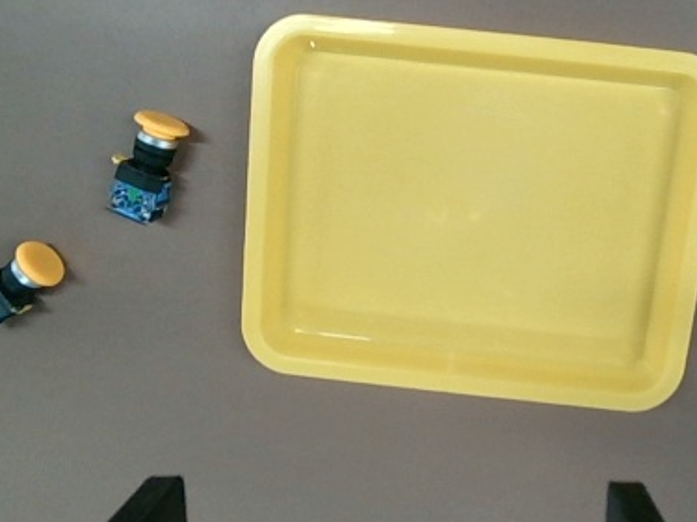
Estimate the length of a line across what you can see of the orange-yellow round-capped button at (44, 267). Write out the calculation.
Actual size ~ 4.0 cm
Edge pixels: (20, 244), (59, 282)
Size in the image = sqrt((59 - 20)**2 + (282 - 244)**2) = 54 px
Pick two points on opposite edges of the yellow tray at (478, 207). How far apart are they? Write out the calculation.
Actual size ~ 26.5 cm
Edge pixels: (459, 393), (496, 34)
Size in the image = sqrt((496 - 459)**2 + (393 - 34)**2) = 361 px
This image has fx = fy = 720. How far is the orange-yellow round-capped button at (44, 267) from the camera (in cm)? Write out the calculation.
Distance from the camera = focal length * actual size / size in the image = 720 * 4.0 / 54 = 53.3 cm
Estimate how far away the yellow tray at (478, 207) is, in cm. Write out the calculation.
Distance from the camera = focal length * actual size / size in the image = 720 * 26.5 / 361 = 52.9 cm
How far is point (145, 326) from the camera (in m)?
0.578
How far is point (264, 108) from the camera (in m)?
0.509
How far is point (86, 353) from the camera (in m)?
0.585
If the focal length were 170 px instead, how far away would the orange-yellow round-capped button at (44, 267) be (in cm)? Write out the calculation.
Distance from the camera = focal length * actual size / size in the image = 170 * 4.0 / 54 = 12.6 cm
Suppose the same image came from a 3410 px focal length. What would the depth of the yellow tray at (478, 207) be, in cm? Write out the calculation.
Distance from the camera = focal length * actual size / size in the image = 3410 * 26.5 / 361 = 250.3 cm
